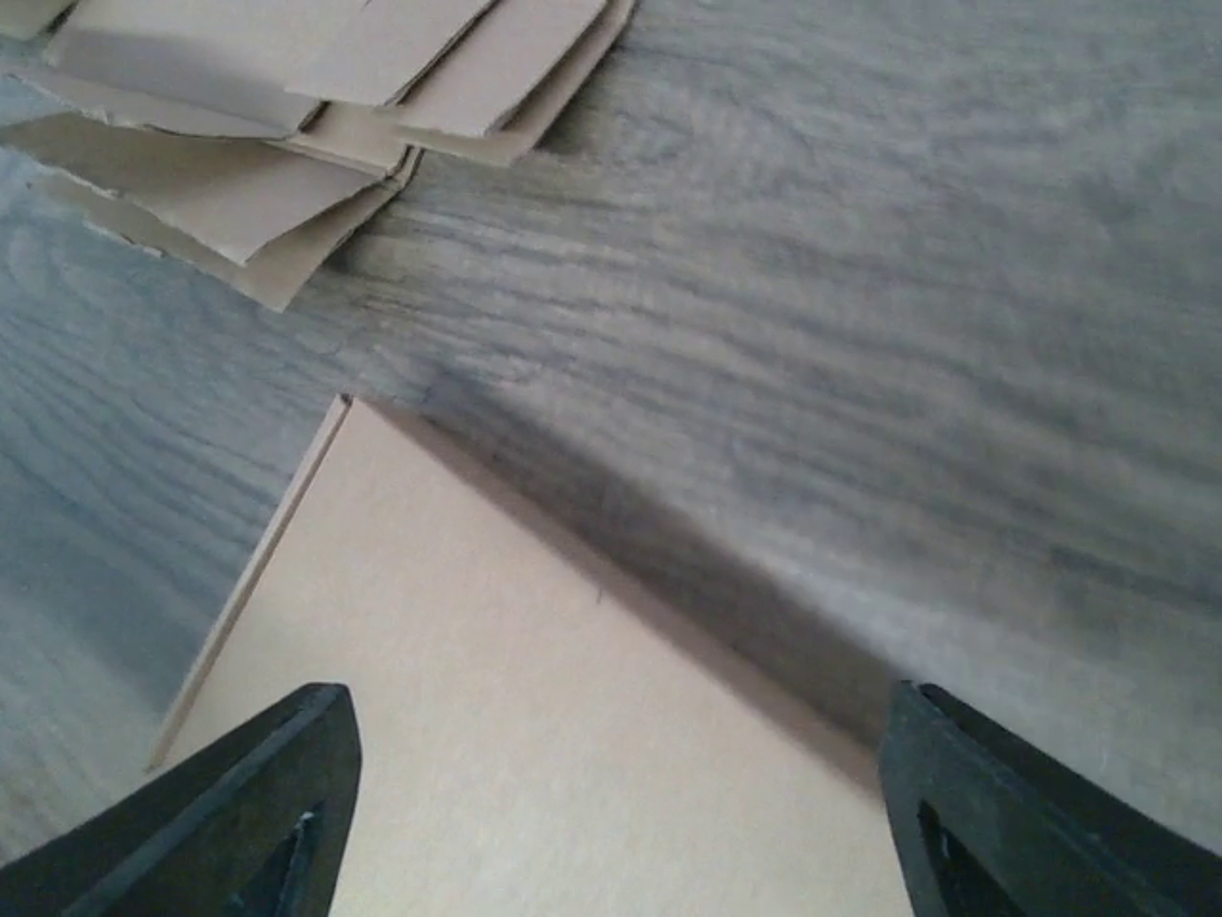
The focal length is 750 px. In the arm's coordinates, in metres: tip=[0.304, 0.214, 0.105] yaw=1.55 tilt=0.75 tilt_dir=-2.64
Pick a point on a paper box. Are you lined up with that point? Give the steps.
Paper box: pixel (575, 755)
Spot straight below the gripper: (759, 680)
Error right in the picture: about -0.039 m
Error up in the picture: about -0.017 m
Picture right, in the arm's axes = (cos(yaw), sin(yaw)) = (cos(1.55), sin(1.55)) = (0.021, 1.000)
Picture up, in the arm's axes = (-sin(yaw), cos(yaw)) = (-1.000, 0.021)
Move = error right * picture right + error up * picture up = -0.039 * (0.021, 1.000) + (-0.017) * (-1.000, 0.021) = (0.016, -0.039) m
New position = tip + move = (0.304, 0.214) + (0.016, -0.039) = (0.320, 0.175) m
Distance to move = sqrt(0.016^2 + (-0.039)^2) = 0.042 m
Lined up (within 0.02 m)? 0.042 >= 0.02, so no
